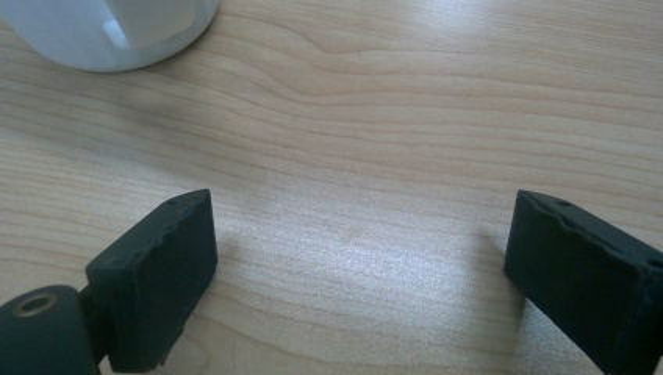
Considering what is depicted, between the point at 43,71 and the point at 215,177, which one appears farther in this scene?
the point at 43,71

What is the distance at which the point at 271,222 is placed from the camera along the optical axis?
10.8 centimetres

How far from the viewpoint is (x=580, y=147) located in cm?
12.0

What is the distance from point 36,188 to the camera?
0.113m

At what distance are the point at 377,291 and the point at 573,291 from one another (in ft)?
0.155

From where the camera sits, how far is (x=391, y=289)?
98 mm

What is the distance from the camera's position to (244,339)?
0.302 feet

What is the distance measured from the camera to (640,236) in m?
0.105

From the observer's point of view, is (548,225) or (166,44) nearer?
(548,225)

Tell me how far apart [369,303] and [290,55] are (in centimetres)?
10.3

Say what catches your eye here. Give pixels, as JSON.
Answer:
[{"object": "mug", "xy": [118, 30]}]

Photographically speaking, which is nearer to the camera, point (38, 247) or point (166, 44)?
point (38, 247)

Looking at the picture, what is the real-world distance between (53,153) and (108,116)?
0.072 ft

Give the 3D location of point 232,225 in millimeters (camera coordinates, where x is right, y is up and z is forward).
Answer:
(-31, -12, 107)

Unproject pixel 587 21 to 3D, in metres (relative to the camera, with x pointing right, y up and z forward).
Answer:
(0.115, 0.075, 0.151)

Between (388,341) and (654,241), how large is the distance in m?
0.089

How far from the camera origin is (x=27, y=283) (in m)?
0.099

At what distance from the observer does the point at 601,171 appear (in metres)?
0.116
